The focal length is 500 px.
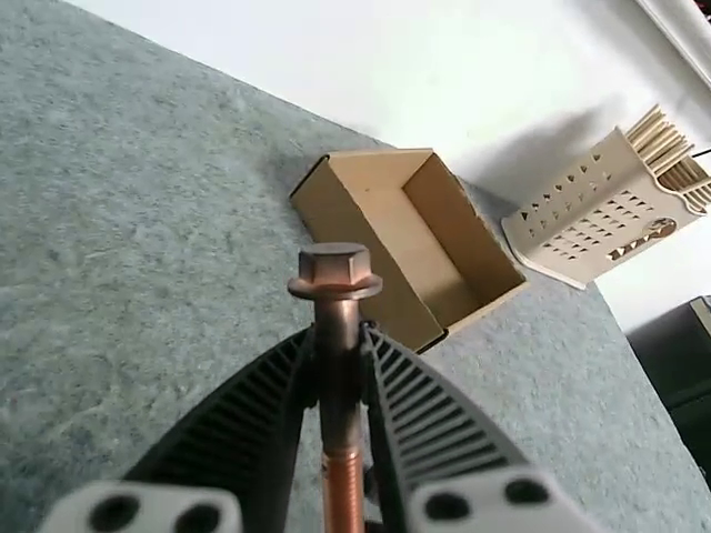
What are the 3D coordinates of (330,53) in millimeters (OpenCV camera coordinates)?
(-23, -182, 433)

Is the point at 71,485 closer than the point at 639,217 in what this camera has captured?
Yes

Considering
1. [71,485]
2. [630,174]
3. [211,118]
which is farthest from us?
[630,174]

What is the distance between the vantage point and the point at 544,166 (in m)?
0.628

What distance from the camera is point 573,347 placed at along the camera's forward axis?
55.9 cm

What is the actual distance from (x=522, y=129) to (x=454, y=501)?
553 millimetres

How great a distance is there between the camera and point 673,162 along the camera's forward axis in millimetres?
577

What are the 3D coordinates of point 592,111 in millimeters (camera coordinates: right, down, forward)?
(266, -174, 570)

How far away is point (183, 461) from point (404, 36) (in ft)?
1.398

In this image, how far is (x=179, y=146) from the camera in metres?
0.341

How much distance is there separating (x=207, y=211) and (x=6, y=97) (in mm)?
123

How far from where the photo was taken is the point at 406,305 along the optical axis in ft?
1.100

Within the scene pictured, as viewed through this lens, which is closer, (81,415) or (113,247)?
(81,415)

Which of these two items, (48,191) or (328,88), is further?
(328,88)

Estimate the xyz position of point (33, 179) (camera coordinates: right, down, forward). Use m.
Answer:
(-0.167, -0.044, 0.260)

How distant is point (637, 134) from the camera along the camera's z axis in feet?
1.884

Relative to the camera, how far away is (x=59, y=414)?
20.9 centimetres

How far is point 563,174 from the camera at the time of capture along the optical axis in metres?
0.587

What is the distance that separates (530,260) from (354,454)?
1.716 ft

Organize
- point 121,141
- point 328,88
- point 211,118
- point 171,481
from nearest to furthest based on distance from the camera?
point 171,481 < point 121,141 < point 211,118 < point 328,88

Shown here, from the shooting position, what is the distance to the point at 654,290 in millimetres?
902

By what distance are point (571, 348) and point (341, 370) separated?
0.501 m

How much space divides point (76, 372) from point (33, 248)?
6.6cm
